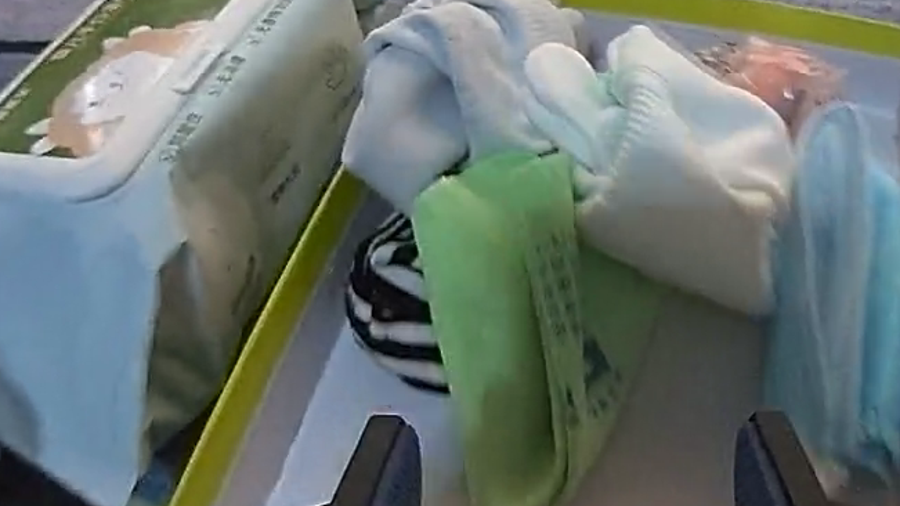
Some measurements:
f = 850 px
Q: Scanning the photo from right to left, which object comes up first: the blue face mask or the green sock at (539, 322)?
A: The blue face mask
Q: Loading items starting from the right side of the image, is the green sock at (539, 322) loaded before or after the blue face mask?
A: After
